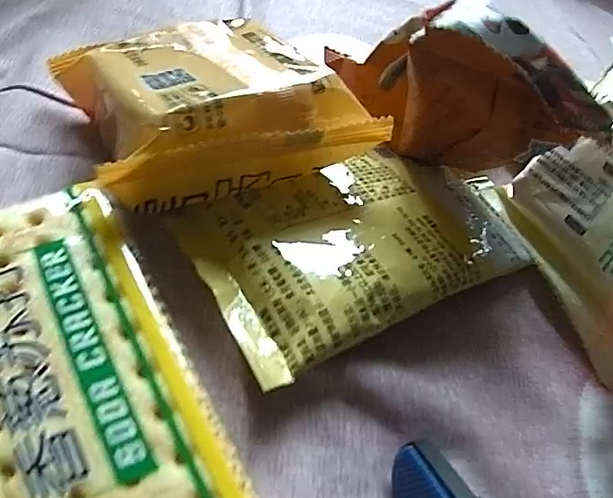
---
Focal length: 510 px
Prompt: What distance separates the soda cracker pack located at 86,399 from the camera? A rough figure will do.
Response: Its depth is about 91 mm.

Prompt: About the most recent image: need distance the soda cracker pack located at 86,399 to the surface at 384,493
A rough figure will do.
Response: They're about 70 mm apart.

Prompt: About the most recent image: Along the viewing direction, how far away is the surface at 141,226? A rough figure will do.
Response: The camera is 137 mm from the surface at 141,226.

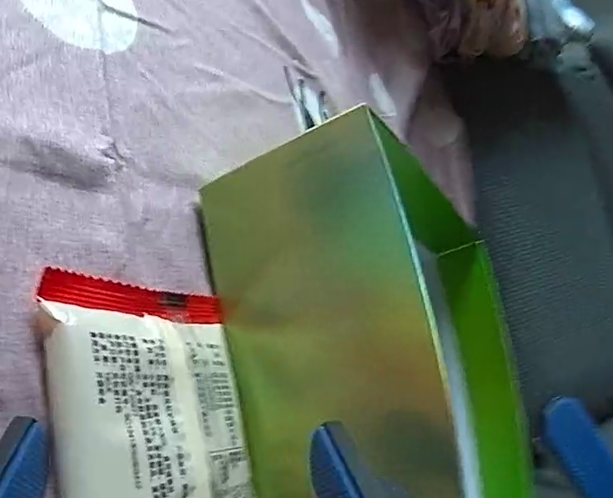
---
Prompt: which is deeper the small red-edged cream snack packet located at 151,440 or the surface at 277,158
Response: The surface at 277,158, I'd say.

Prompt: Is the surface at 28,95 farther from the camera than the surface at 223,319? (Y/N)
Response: N.

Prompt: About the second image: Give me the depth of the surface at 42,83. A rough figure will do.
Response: Looks like 139 mm.

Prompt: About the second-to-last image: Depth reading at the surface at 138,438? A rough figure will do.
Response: About 89 mm from the camera.

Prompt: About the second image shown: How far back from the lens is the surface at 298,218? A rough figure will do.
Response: Approximately 162 mm.

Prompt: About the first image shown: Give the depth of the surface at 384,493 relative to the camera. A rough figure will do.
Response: That's 109 mm.

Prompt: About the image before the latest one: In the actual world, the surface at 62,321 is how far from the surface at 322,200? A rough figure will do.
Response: Estimated: 80 mm.

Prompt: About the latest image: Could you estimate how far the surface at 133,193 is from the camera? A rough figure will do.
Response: Estimated at 160 mm.

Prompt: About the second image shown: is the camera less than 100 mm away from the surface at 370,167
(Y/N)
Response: N.

